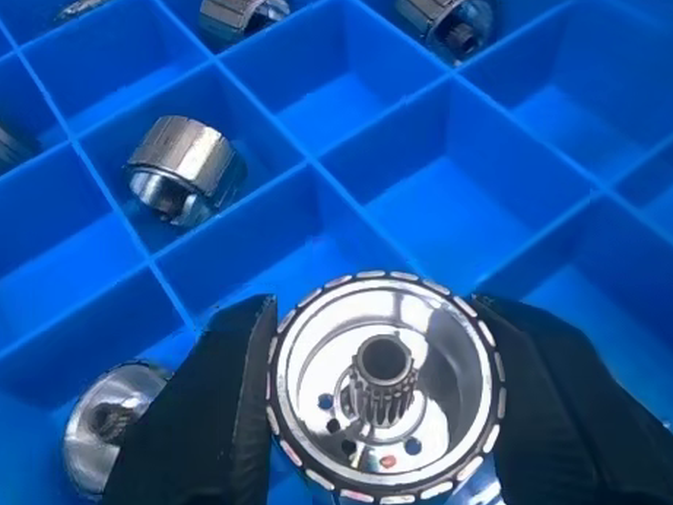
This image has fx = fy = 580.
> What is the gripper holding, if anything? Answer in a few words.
A round, hollow metal part
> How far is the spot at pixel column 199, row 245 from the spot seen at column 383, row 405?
8.7 cm.
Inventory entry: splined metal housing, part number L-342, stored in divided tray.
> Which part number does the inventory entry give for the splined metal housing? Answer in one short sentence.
The part number is L-342.
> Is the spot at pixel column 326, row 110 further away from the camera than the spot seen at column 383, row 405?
Yes.
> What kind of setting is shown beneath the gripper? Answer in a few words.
A plastic bin with divided compartments
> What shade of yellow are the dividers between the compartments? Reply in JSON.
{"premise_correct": false, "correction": "The dividers are blue, not yellow."}
